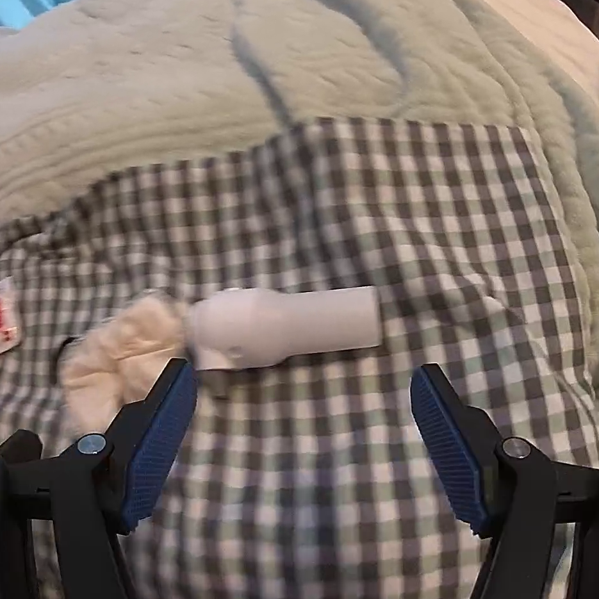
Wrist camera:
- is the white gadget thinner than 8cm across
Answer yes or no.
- yes
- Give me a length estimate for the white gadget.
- 9.9cm.
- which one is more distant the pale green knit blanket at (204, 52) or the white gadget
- The pale green knit blanket is the more distant one.
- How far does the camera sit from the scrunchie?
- I'd say 19.5cm.
